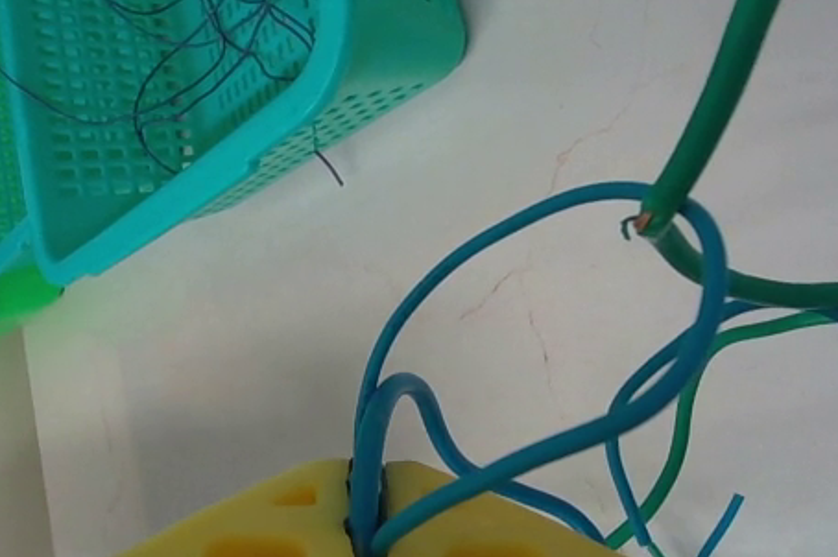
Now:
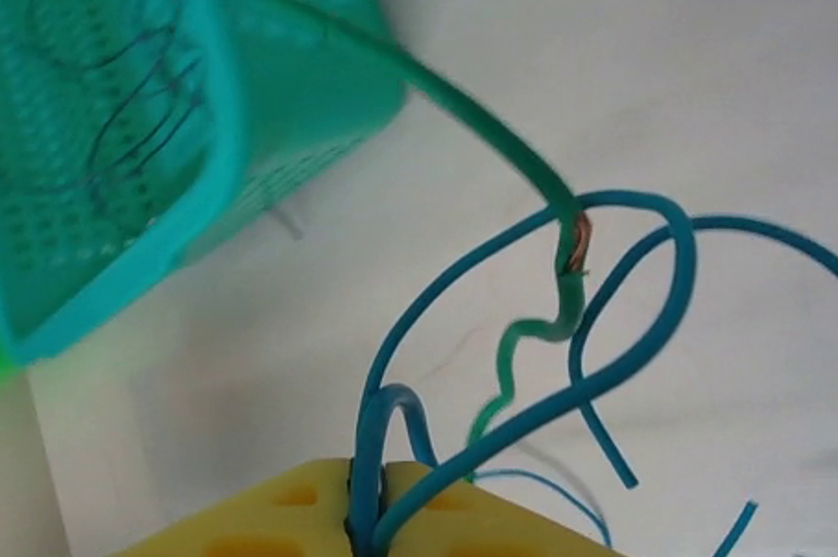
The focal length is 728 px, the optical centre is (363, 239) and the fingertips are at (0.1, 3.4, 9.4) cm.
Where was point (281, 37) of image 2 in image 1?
out of view
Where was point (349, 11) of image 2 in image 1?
out of view
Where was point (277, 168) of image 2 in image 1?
[351, 95]
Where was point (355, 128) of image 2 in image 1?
[421, 71]
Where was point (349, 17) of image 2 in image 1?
out of view
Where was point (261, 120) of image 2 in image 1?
[355, 37]
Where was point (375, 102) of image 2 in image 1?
[441, 50]
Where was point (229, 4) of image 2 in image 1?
out of view
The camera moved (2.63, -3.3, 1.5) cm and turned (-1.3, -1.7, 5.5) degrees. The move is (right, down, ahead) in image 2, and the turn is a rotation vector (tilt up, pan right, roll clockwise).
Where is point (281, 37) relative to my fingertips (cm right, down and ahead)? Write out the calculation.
Match in image 1: out of view, so can't triangulate
Estimated depth ≈ 22.0 cm
Right of the camera = (x - centre x) * depth / focal length = (281 - 363) * 22.0 / 728 = -2.5 cm
Down from the camera = (y - centre y) * depth / focal length = (37 - 239) * 22.0 / 728 = -6.1 cm
From the fingertips = (right, down, depth) - fingertips = (-2.5, -6.1, 22.0) - (0.1, 3.4, 9.4) = (-2.6, -9.5, 12.6) cm
If I closed now, would that point be between the fingertips? no
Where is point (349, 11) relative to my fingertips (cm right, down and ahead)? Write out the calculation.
Match in image 1: out of view, so can't triangulate
Estimated depth ≈ 26.0 cm
Right of the camera = (x - centre x) * depth / focal length = (349 - 363) * 26.0 / 728 = -0.5 cm
Down from the camera = (y - centre y) * depth / focal length = (11 - 239) * 26.0 / 728 = -8.1 cm
From the fingertips = (right, down, depth) - fingertips = (-0.5, -8.1, 26.0) - (0.1, 3.4, 9.4) = (-0.6, -11.5, 16.6) cm
If I closed now, would that point be between the fingertips? no
